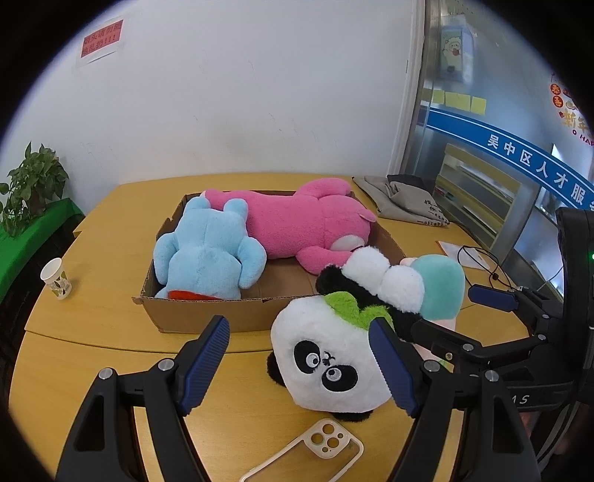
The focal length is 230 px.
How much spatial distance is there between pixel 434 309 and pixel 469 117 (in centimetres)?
82.1

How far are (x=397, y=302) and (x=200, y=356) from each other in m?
0.194

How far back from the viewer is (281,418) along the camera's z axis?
0.237 meters

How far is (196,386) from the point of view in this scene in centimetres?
7.3

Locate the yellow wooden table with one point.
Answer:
(93, 334)

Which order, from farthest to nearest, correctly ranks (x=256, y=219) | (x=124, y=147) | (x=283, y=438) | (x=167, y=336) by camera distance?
(x=124, y=147) > (x=256, y=219) > (x=167, y=336) > (x=283, y=438)

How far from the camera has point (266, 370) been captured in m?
0.288

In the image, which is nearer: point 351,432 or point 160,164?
point 351,432

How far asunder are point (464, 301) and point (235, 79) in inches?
38.33

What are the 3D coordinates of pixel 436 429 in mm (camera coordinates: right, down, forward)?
(40, 50, 44)

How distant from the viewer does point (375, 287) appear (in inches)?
9.02

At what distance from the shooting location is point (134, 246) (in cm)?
45.7

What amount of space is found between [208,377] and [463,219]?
0.952m

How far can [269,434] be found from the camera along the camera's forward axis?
21.7cm

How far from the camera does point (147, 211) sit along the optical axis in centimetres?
58.9

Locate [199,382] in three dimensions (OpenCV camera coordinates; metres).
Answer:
(-0.039, 0.050, 0.076)

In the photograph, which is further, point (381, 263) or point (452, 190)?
point (452, 190)

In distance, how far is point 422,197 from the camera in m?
0.750
